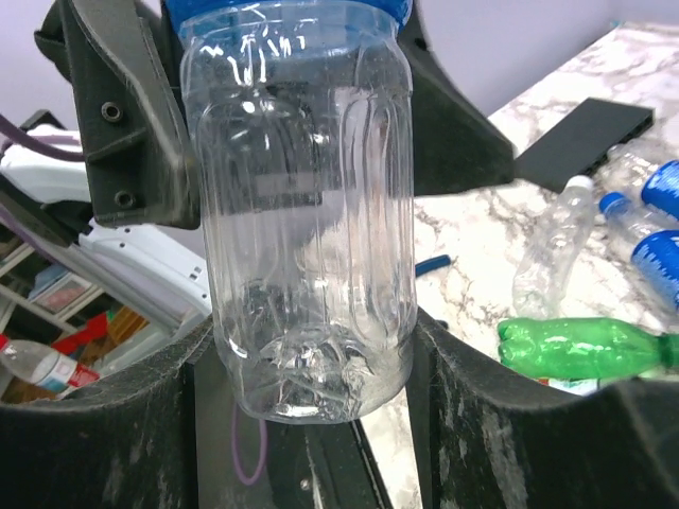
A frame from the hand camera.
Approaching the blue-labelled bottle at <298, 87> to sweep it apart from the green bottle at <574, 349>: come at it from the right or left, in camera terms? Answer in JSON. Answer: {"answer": "right"}
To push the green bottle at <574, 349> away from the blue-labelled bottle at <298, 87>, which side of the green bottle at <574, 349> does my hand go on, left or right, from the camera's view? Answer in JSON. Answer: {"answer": "left"}
